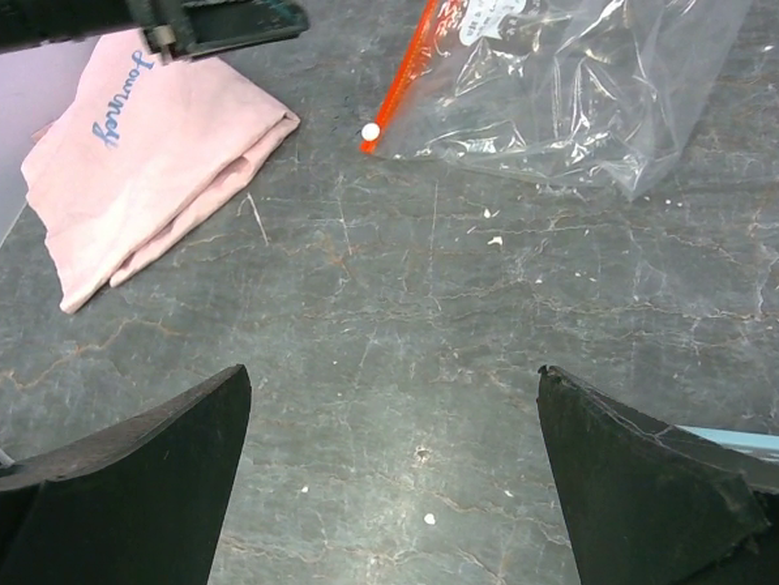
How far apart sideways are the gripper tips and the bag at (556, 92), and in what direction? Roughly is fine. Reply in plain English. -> Probably 13 cm right.
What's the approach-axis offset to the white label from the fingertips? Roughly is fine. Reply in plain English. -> 37 cm in the pointing direction.
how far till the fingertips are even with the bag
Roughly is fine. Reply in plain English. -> 31 cm in the pointing direction.
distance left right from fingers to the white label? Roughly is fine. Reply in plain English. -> Maybe 7 cm right.
